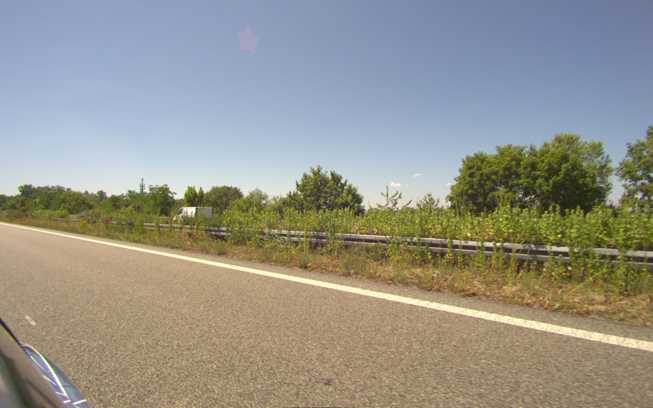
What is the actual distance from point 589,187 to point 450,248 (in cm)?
2712

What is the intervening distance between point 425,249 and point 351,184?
126 feet

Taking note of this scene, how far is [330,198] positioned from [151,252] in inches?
1251

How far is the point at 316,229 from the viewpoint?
9.87 metres

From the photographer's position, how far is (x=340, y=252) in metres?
9.55

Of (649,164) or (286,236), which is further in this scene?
(649,164)

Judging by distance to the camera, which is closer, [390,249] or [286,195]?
[390,249]

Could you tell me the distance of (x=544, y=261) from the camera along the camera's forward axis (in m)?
6.38

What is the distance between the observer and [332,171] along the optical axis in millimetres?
45351

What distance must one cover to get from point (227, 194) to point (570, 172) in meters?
47.5

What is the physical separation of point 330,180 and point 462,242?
38.5 metres

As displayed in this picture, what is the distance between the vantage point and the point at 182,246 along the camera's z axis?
12543 mm

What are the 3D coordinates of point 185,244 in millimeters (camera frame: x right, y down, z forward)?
(-5016, 1498, 12520)

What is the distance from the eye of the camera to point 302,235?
32.7ft

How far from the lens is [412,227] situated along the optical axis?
8.08 meters

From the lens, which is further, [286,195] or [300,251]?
[286,195]

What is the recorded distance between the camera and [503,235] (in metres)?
7.07

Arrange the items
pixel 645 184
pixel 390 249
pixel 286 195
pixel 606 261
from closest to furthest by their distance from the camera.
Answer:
pixel 606 261 → pixel 390 249 → pixel 645 184 → pixel 286 195

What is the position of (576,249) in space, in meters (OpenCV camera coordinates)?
(4.37, 0.78, 5.81)

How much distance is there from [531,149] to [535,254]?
2712 cm

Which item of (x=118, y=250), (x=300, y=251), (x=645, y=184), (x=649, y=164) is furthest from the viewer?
(x=645, y=184)

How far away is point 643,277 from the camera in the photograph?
5.15 m

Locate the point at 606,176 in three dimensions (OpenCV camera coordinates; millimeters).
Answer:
(25309, -2295, 30095)
